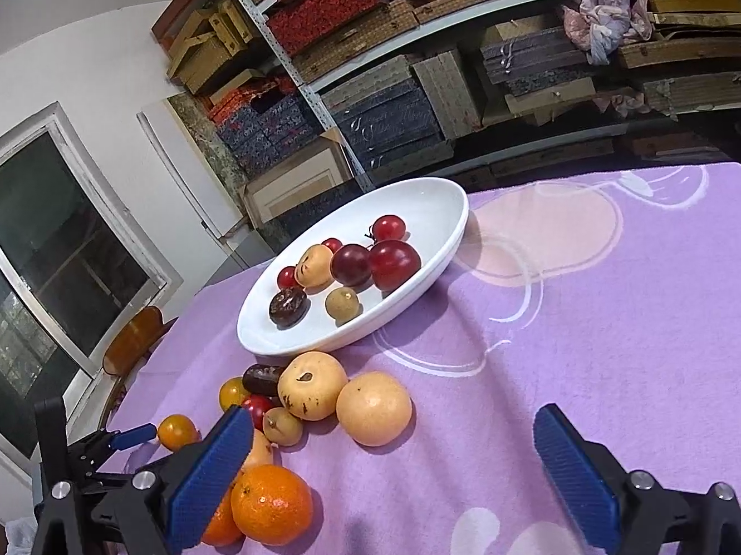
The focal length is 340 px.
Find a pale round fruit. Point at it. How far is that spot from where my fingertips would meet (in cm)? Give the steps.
Where the fingertips would meet: at (395, 407), depth: about 12.9 cm
Pale round fruit: at (374, 409), depth: about 17.7 cm
Ahead = object depth - fingertip depth = 17.7 - 12.9 = 4.8 cm
Right of the fingertips: about -1.0 cm
Down from the fingertips: about 1.5 cm
Distance = sqrt(ahead^2 + right^2 + down^2) = sqrt(4.8^2 + (-1.0)^2 + 1.5^2) = 5.1 cm
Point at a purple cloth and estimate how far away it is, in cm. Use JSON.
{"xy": [668, 304], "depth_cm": 15.1}
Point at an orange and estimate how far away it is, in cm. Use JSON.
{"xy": [273, 507], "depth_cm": 14.8}
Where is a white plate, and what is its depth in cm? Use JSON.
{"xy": [433, 206], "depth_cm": 33.6}
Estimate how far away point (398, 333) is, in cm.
25.0
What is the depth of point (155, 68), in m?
1.14
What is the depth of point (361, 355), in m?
0.25
